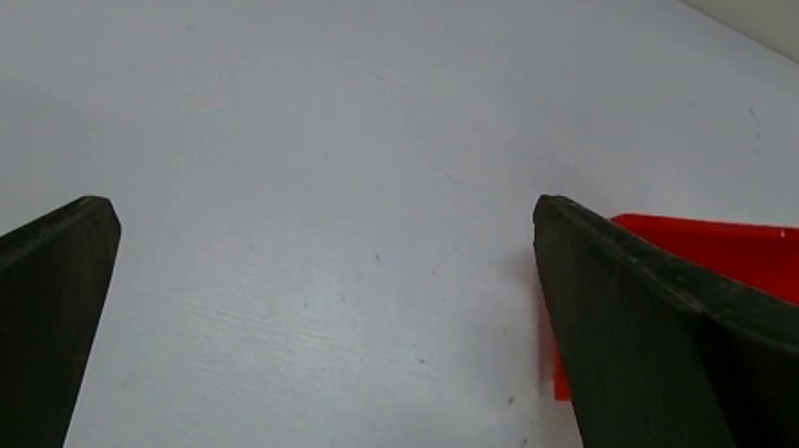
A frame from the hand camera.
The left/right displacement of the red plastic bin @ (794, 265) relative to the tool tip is 30cm to the right.
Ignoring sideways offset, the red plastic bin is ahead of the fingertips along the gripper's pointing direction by 14cm.
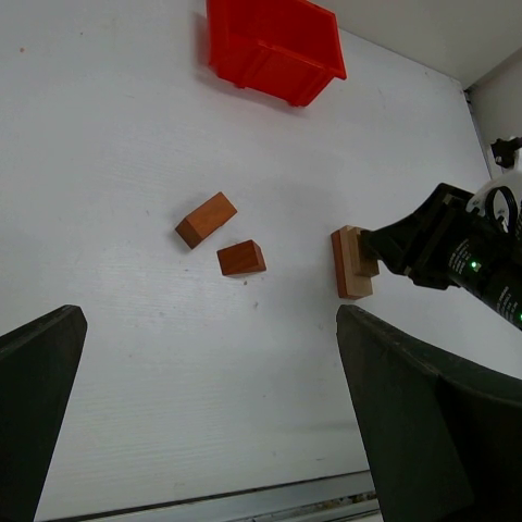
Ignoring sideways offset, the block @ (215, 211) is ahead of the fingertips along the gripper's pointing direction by 25cm.
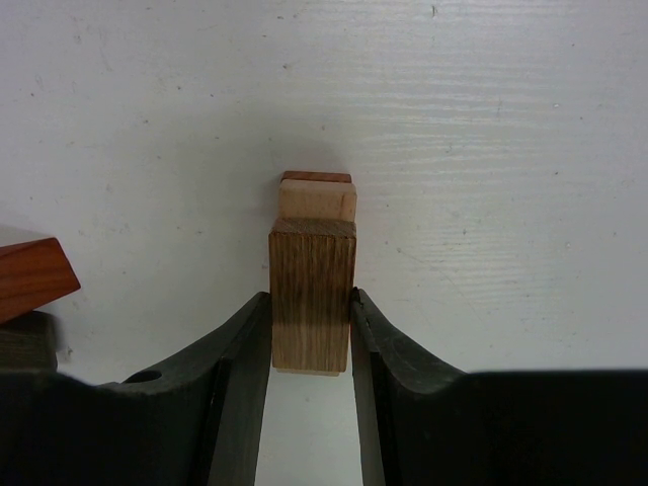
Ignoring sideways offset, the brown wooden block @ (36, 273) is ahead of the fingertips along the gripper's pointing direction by 3cm.
